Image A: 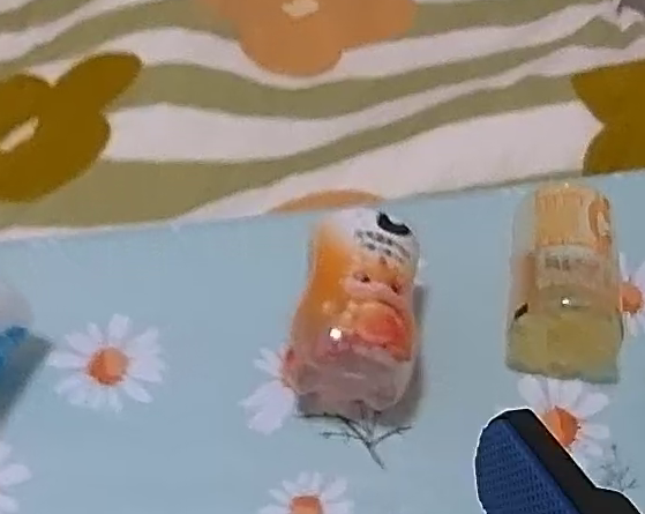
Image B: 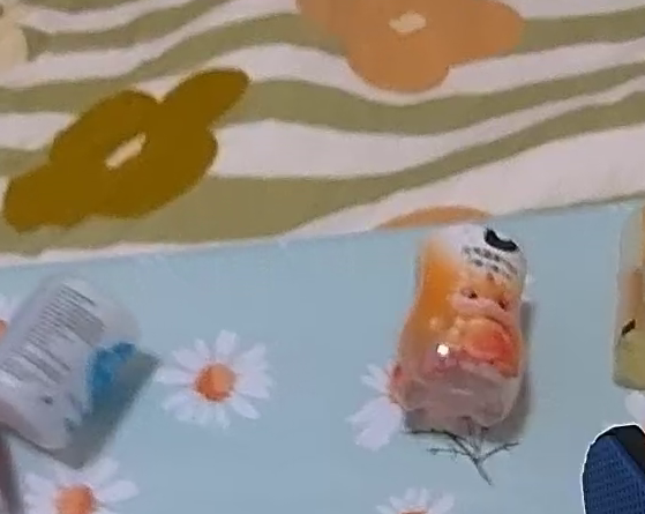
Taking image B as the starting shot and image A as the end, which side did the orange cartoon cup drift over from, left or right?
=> right
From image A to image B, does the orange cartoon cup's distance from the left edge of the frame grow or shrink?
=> grow
